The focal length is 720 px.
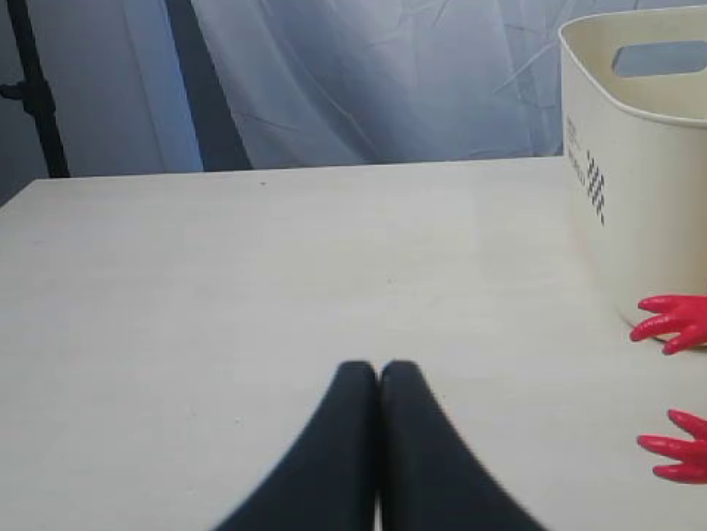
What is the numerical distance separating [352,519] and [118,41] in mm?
1075

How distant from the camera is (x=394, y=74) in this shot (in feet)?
2.75

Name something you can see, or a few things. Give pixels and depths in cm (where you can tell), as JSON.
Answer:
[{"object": "red feet", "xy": [690, 319]}, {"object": "dark stand pole", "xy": [22, 47], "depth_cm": 76.7}]

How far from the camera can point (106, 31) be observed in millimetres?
1029

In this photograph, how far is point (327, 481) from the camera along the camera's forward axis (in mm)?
82

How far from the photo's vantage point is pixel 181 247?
591mm

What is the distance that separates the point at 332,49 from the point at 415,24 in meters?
0.12

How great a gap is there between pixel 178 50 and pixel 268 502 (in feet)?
3.25

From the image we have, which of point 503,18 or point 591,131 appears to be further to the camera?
point 503,18

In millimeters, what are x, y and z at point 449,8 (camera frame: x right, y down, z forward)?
(104, -279, 769)

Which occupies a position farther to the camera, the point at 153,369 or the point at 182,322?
the point at 182,322

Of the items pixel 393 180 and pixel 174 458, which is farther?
pixel 393 180

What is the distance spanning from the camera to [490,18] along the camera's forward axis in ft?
2.50

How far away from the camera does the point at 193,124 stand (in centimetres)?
105.0

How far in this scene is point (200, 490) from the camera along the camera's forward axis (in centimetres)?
37.3

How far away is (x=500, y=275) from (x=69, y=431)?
28.9 cm

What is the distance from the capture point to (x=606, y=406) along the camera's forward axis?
39.2 cm

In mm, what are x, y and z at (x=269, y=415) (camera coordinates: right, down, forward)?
(-47, 83, 413)
